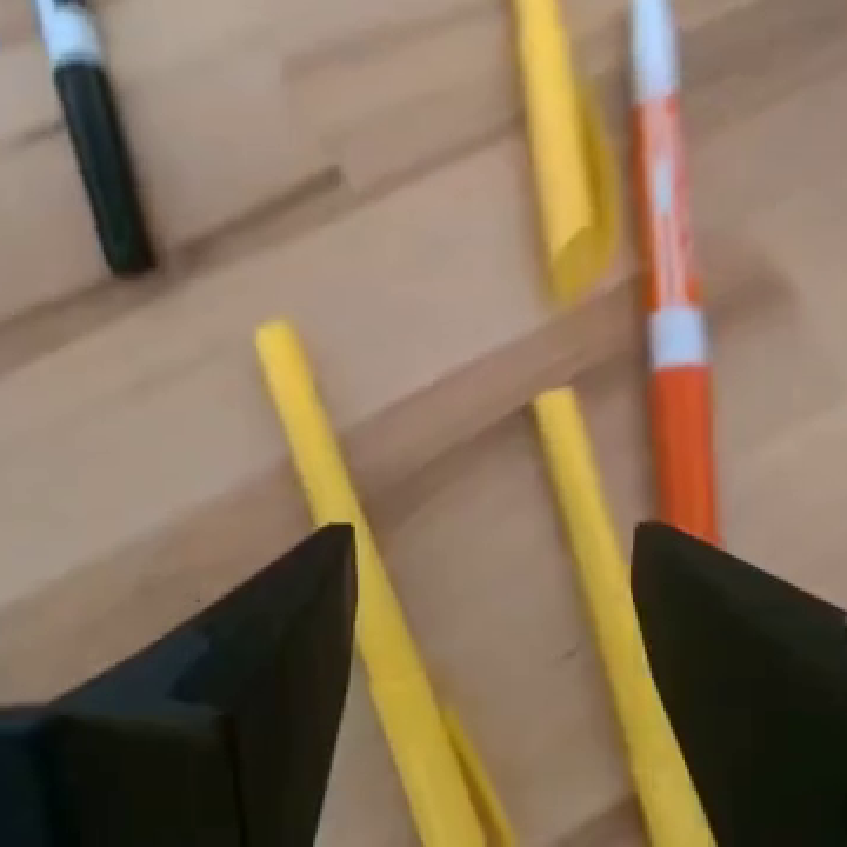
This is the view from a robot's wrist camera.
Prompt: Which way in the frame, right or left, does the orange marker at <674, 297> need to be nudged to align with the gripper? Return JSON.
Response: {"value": "left"}

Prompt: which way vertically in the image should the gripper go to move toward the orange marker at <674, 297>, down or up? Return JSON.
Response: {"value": "up"}

